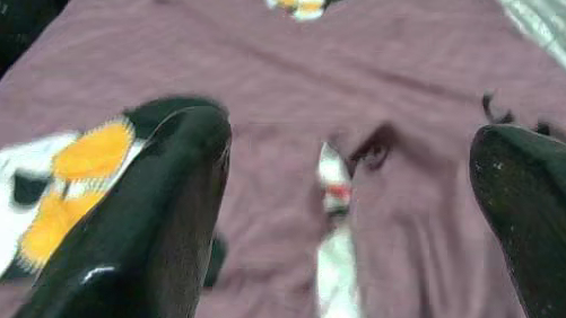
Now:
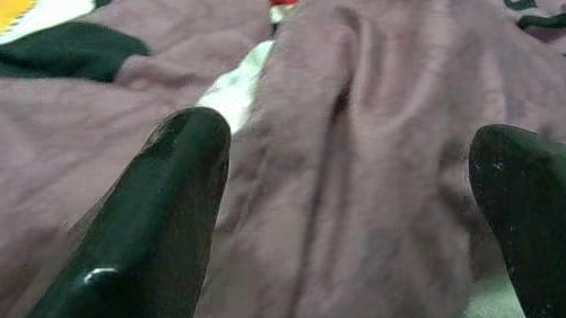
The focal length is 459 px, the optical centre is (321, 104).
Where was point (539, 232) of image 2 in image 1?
on the gripper
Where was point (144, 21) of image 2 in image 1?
hidden
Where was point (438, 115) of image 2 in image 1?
[497, 304]
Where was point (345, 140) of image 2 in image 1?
out of view
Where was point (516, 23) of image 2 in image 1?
hidden
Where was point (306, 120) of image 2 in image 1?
out of view
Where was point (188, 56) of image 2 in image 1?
[260, 243]
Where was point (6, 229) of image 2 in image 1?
out of view
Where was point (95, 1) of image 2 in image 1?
hidden
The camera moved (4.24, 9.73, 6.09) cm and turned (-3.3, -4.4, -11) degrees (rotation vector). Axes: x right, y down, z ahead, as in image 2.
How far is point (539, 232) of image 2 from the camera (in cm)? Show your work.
Match in image 1: it moves with the camera, so can't triangulate
Depth by eye ≈ 7.4 cm
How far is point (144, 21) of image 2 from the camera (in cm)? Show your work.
Match in image 1: hidden, so can't triangulate
Depth by eye ≈ 29.3 cm
